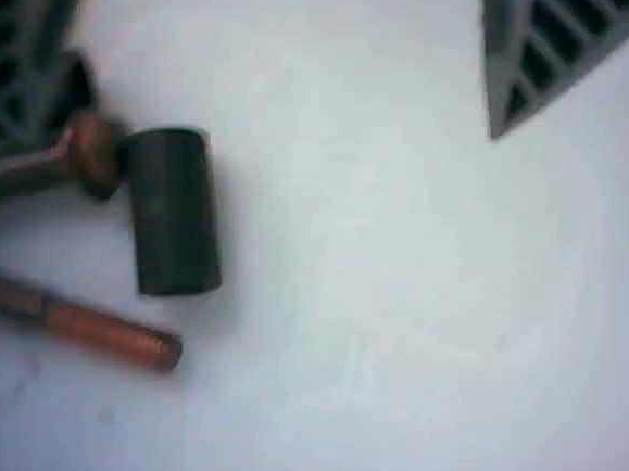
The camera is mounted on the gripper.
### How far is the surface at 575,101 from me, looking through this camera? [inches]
Approx. 9.0 in

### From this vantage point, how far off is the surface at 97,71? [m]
Approx. 0.214 m

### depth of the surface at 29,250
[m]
Approx. 0.233 m

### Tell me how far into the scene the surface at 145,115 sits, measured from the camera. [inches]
Approx. 8.7 in

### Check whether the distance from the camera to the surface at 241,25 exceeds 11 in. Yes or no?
No

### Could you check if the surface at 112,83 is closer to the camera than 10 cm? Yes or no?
No

